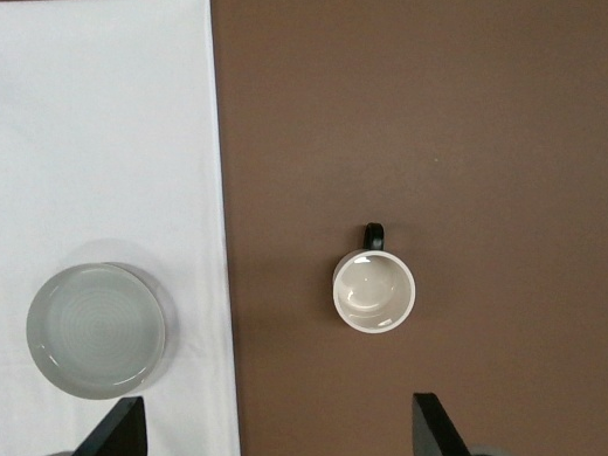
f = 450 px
Determine whether the spot at pixel (429,64) is located at a distance greater than 36 cm from the camera.

Yep.

I want to know how far the spot at pixel (427,400) is from the camera. Answer in cm.

Roughly 13.7 cm.

Quick check: how far is the spot at pixel (427,400) from the spot at pixel (429,64)? Answer in cm.

Roughly 53.4 cm.

How far back from the lens is the spot at pixel (499,333)? Answer in cm.

Roughly 59.4 cm.

How distant is the spot at pixel (499,333) from the spot at pixel (185,241)? Answer in cm.

Roughly 43.5 cm.

What's the distance from my viewpoint to the spot at pixel (185,241)? Answer in cm.

Roughly 59.9 cm.

What distance is the spot at pixel (219,294) from the camera at? Answer in cm.

Roughly 60.1 cm.

distance from camera to the spot at pixel (326,194)? Answer in cm.

Roughly 59.4 cm.

